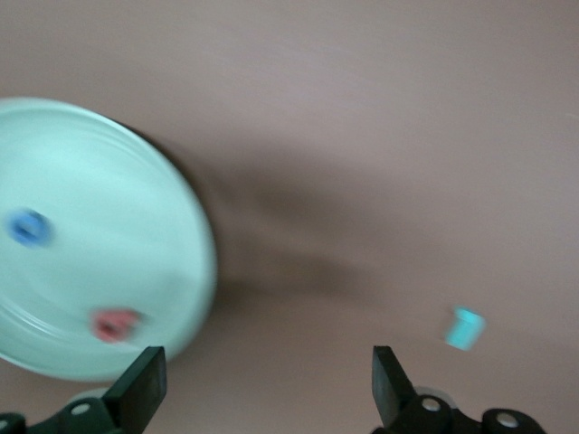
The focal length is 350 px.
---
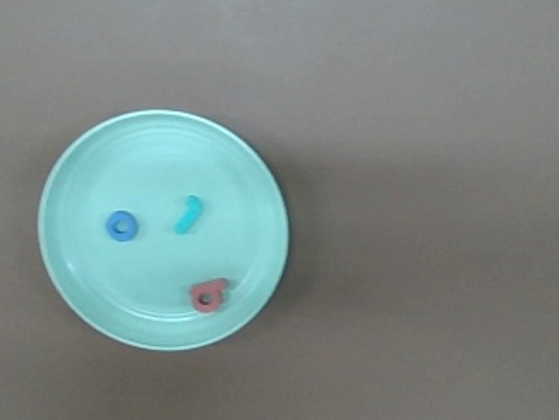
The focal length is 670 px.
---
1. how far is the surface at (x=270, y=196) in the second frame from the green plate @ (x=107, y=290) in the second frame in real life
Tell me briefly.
About 6.3 inches.
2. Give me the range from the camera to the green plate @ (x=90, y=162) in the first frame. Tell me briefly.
Close to 9.4 inches.
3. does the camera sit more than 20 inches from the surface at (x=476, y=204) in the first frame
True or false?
false
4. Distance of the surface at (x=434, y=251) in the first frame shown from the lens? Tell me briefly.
That's 10.3 inches.
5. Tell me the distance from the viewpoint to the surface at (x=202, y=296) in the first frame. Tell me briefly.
Somewhere near 9.6 inches.
